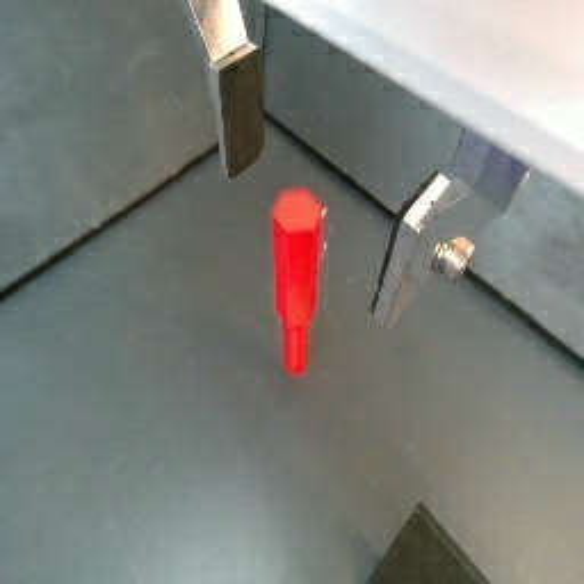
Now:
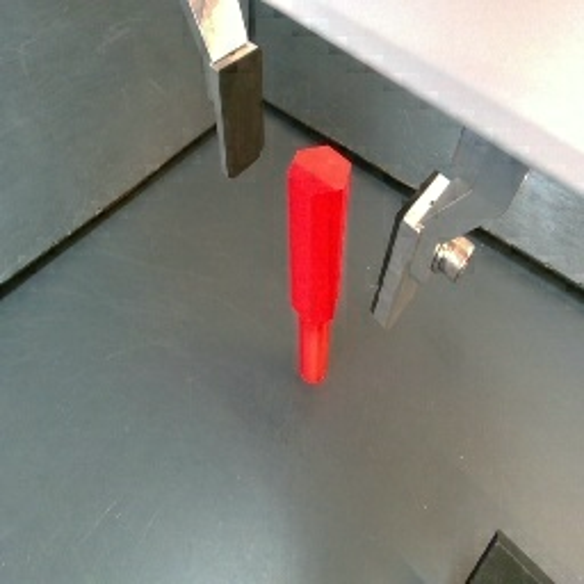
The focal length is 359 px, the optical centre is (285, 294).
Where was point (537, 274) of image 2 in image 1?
[496, 302]
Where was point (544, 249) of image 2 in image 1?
[502, 281]
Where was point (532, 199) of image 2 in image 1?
[496, 237]
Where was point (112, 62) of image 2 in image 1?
[140, 78]
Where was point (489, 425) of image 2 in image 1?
[436, 425]
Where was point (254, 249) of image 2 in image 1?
[253, 255]
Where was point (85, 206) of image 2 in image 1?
[110, 202]
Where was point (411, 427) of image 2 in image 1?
[371, 420]
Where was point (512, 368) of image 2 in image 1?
[462, 380]
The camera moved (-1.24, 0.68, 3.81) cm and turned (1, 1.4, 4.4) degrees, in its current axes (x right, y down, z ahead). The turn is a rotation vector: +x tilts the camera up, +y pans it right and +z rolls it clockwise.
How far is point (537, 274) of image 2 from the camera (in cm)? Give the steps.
Same point in image 1: (496, 302)
Lens distortion: small
Corrected for the turn = (496, 302) rotated by (-1, -1.4, -4.4) degrees = (485, 292)
Shift in x = 485 - 537 = -52 px
Pixels from centre = 485 - 285 = 200 px
Depth = (focal length * move right - pixels from centre * move ahead) / shift = (359 * (-1.24) - 200 * 3.81) / (-52) = (-445.16 - 762) / (-52) = -1207.16 / (-52) = 23.2 cm
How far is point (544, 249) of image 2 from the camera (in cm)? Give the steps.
Same point in image 1: (502, 281)
Lens distortion: small, but non-square pixels can throw off triangulation
Estimated depth: about 22.3 cm
